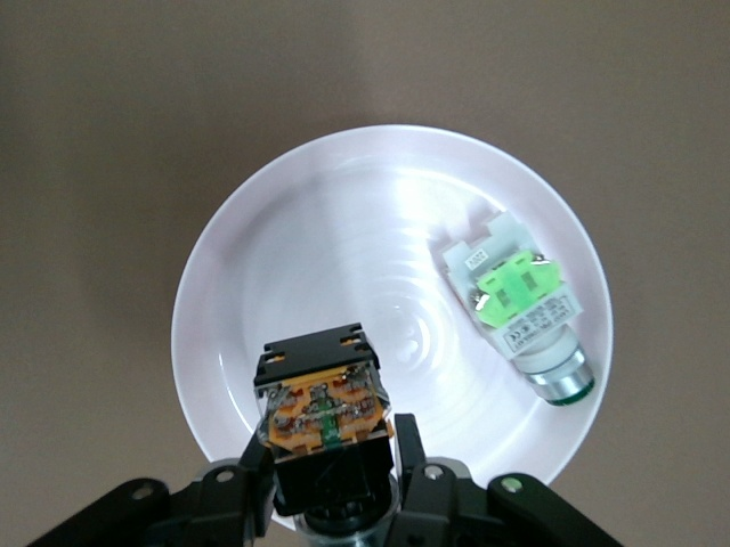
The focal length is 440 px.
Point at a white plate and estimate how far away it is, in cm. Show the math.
Pixel: (325, 239)
Edge pixels: (182, 281), (611, 320)
Apparent size = sqrt((611 - 182)**2 + (320 - 281)**2) = 431 px
True size ~ 17.7 cm
Depth = focal length * true size / apparent size = 440 * 17.7 / 431 = 18.1 cm
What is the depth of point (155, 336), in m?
0.195
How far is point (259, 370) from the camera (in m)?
0.136
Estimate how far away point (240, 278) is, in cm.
18.9
